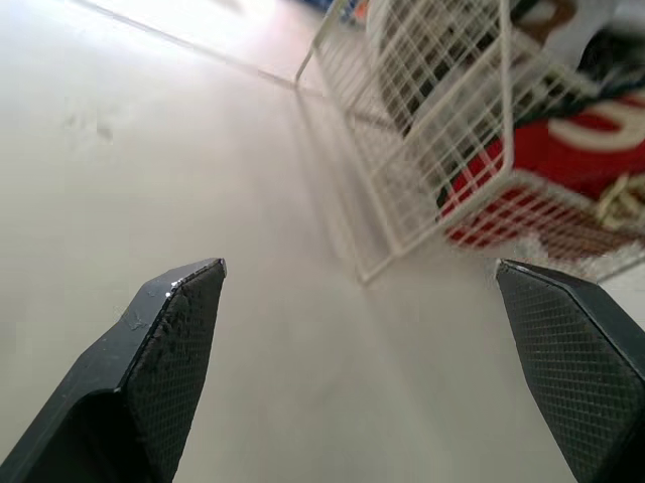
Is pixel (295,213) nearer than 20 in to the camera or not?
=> Yes.
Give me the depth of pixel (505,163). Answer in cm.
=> 17.9 cm.
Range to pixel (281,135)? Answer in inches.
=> 11.7 in.
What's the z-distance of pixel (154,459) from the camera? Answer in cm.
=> 6.3 cm.
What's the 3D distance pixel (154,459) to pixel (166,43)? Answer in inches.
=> 11.8 in.
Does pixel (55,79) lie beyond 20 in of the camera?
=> No.
